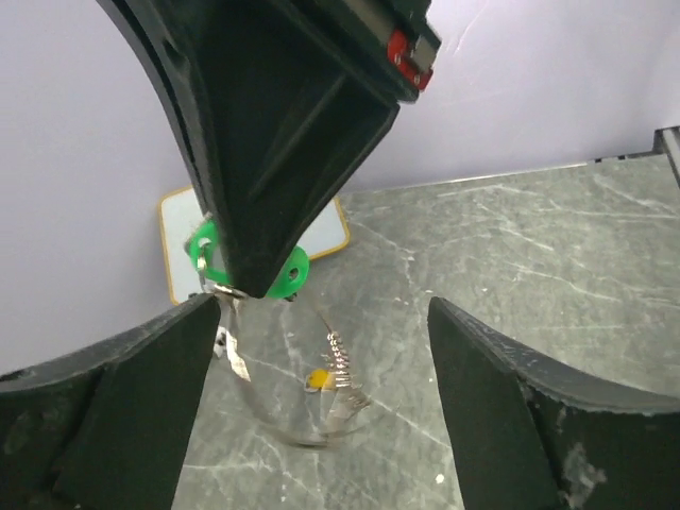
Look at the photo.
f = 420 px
Guess how far pixel (17,197) is from the lens. Tell me briefly.

About 52.9 cm.

How far from the camera would you say pixel (446,335) is? Tell me briefly.

Roughly 13.2 cm from the viewpoint.

What depth does the camera see the spot seen at (341,359) at? Tell me briefly.

Estimated at 48.4 cm.

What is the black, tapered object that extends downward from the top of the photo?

A gripper finger

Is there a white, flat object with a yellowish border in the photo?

Yes, there is.

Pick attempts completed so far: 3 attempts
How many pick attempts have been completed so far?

3 attempts

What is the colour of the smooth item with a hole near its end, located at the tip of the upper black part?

The item is bright green.

